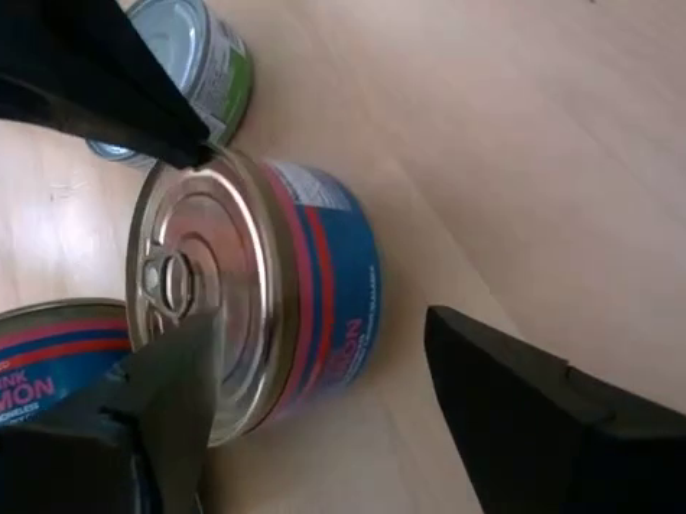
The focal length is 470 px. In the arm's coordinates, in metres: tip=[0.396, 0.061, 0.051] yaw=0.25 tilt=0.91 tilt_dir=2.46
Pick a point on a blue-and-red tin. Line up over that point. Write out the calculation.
Blue-and-red tin: at (22, 373)
Where the gripper would land: (413, 358)
Error right in the picture ≈ -0.098 m
Error up in the picture ≈ -0.006 m
Picture right, in the arm's axes = (cos(yaw), sin(yaw)) = (cos(0.25), sin(0.25)) = (0.969, 0.247)
Picture up, in the arm's axes = (-sin(yaw), cos(yaw)) = (-0.247, 0.969)
Move = error right · picture right + error up · picture up = -0.098 · (0.969, 0.247) + (-0.006) · (-0.247, 0.969) = (-0.093, -0.030) m
Target = tip + move = (0.396, 0.061) + (-0.093, -0.030) = (0.303, 0.031) m
Length of the move = √((-0.093)² + (-0.030)²) = 0.098 m
Lined up before moving (within 0.02 m)? 0.098 ≥ 0.02, so no
